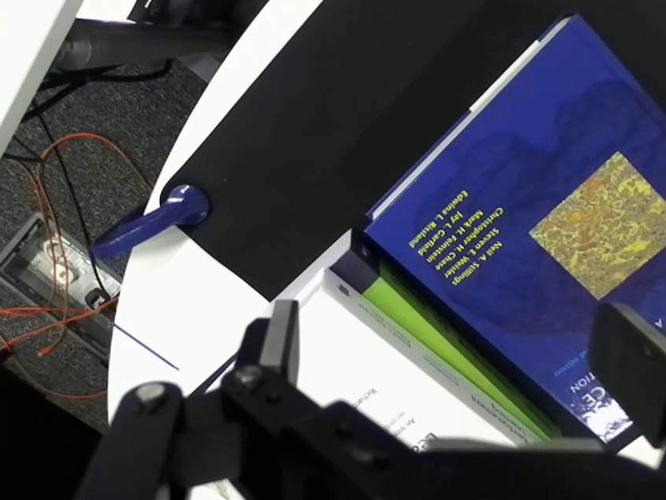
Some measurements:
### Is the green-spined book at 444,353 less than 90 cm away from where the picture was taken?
yes

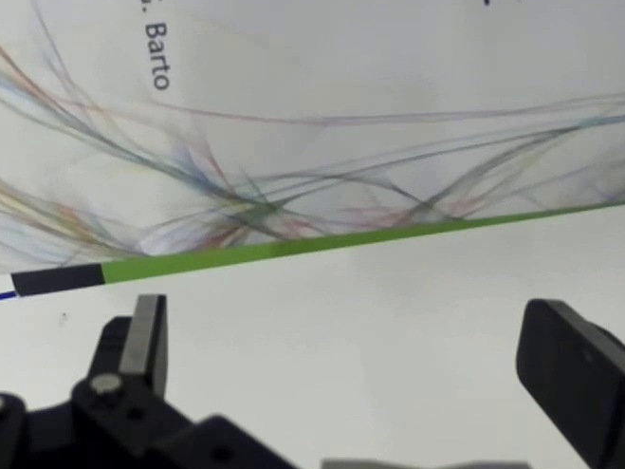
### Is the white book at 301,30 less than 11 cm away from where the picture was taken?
no

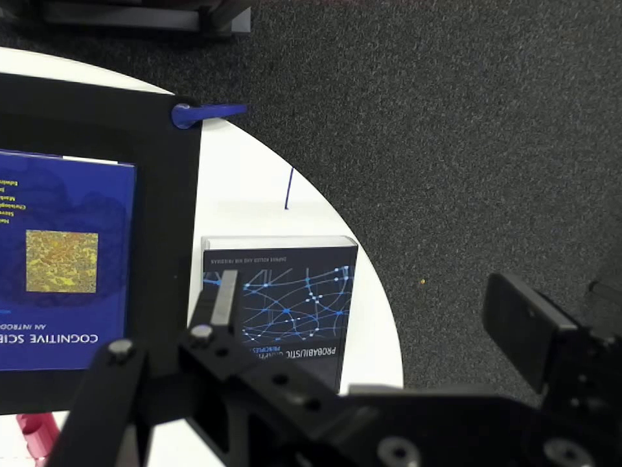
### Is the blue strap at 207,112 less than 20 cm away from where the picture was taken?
no

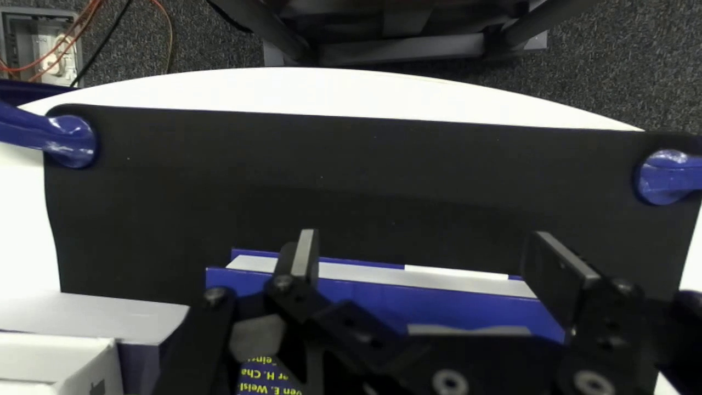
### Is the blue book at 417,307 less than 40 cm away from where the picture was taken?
yes

